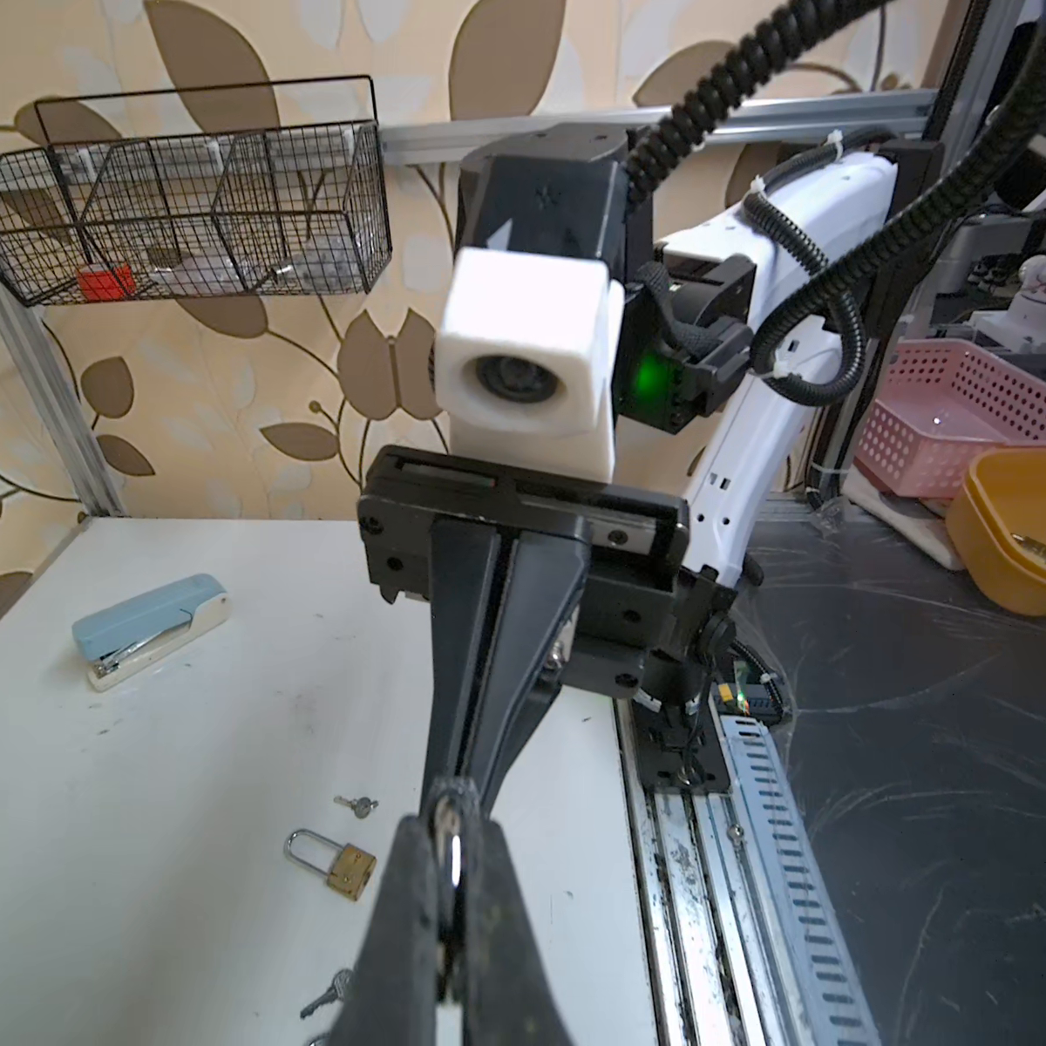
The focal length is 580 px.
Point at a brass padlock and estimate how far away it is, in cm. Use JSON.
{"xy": [347, 873], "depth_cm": 43.9}
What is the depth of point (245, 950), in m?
0.41
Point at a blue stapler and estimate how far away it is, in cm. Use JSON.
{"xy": [155, 622], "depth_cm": 61.0}
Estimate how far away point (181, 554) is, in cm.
76.4
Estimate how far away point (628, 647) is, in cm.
19.6
